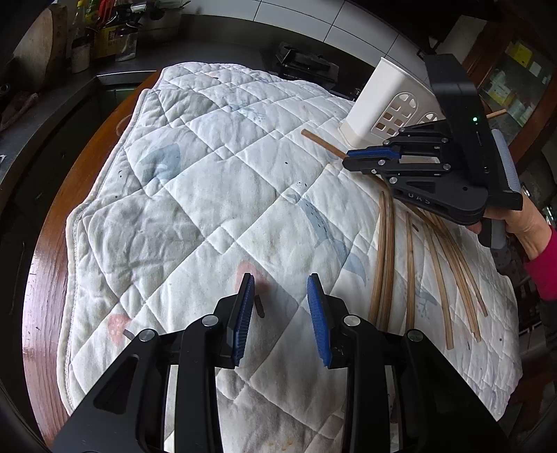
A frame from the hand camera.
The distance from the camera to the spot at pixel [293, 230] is 17 cm.
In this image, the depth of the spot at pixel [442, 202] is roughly 12 cm.
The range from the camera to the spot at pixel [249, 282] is 11 cm.
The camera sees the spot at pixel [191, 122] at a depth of 21 cm.
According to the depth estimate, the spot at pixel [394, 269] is 19 cm from the camera.
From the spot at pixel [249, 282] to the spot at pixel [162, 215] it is 8 cm.
